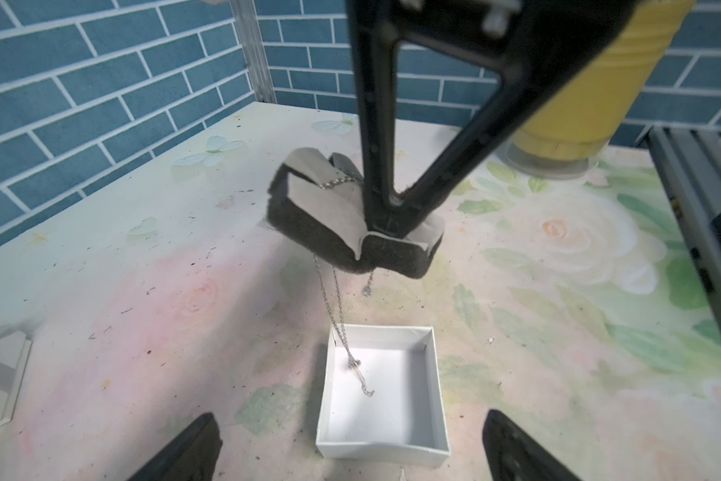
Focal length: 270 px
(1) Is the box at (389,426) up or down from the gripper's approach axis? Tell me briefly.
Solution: Shift down.
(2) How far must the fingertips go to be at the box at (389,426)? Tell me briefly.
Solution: The box at (389,426) lies roughly 97 mm from the fingertips.
